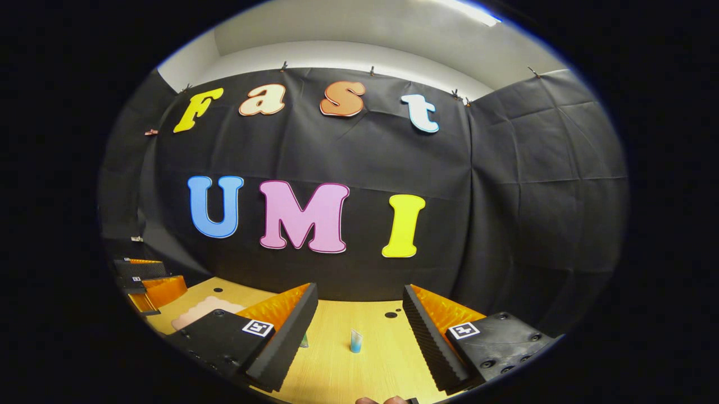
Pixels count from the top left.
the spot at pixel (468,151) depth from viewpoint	80 cm
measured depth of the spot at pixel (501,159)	64 cm
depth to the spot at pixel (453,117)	80 cm
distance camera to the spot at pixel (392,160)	73 cm
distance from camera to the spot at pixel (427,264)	77 cm
